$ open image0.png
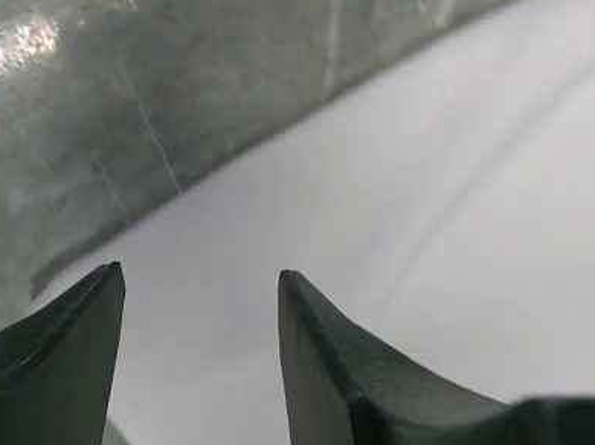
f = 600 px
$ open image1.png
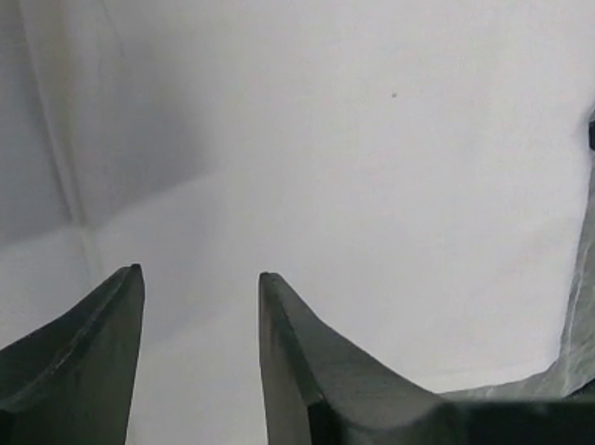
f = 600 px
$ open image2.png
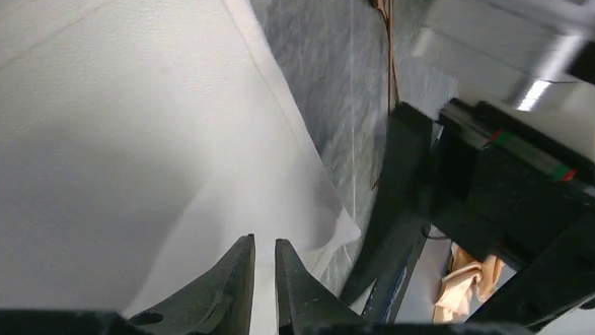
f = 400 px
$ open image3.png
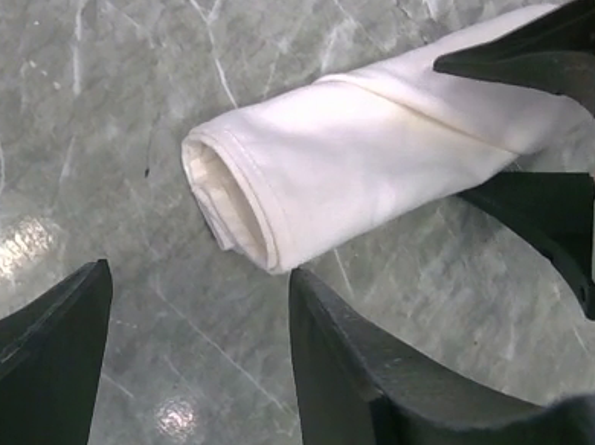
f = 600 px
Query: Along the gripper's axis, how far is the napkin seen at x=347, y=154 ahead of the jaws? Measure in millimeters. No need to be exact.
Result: Only counting the approach direction, the napkin seen at x=347, y=154 is forward of the fingertip plane by 133 millimeters.
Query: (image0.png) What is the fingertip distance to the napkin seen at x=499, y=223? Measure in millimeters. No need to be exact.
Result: Straight-line range from the fingertips to the napkin seen at x=499, y=223: 175 millimeters.
